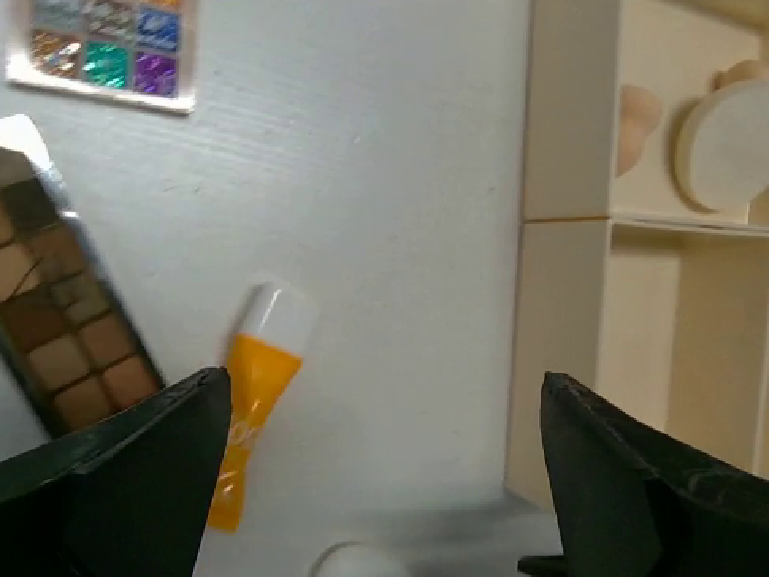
If someone accidentally deleted half the image and the disc vanished, which half went, right or left? right
Tap the square palette on its right side, camera view. Does the square palette end up farther or closer, relative to the disc? farther
Would shifting the gripper to the left, as the camera sees it, shrink its sideways misalignment with the square palette? yes
